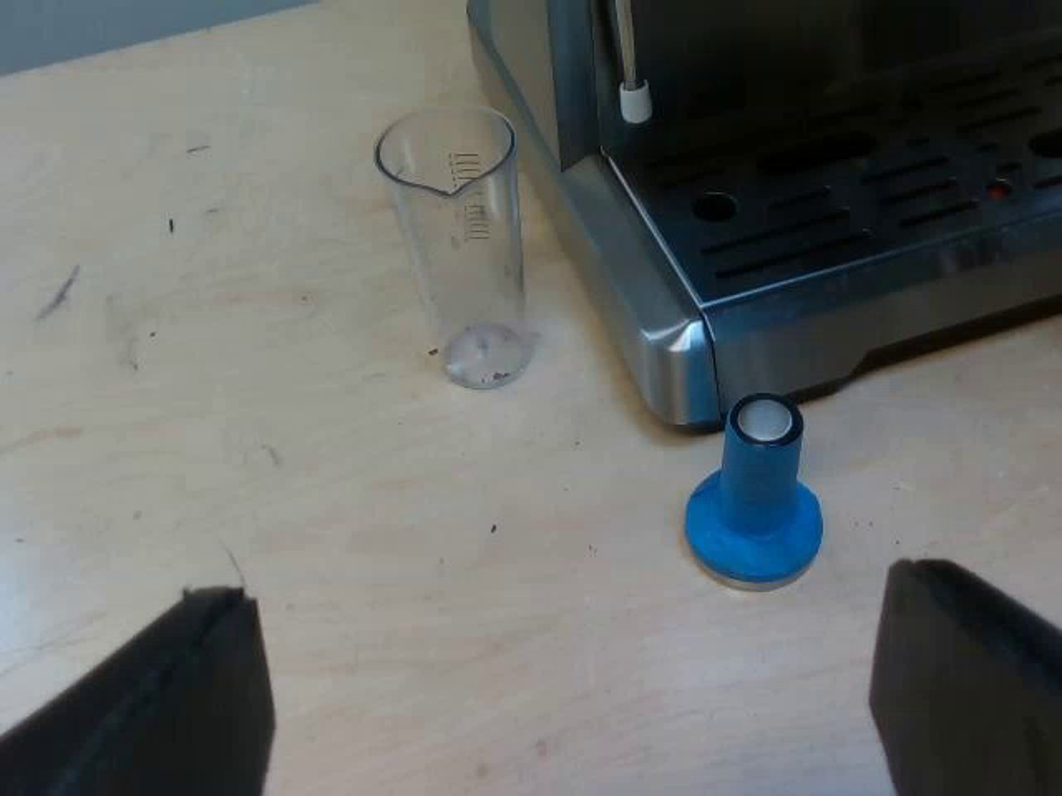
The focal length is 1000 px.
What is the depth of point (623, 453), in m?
0.418
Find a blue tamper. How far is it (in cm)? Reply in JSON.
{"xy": [755, 508], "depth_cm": 35.0}
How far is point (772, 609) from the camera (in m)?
0.366
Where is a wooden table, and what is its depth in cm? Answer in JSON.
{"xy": [248, 415], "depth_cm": 45.0}
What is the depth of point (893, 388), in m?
0.427
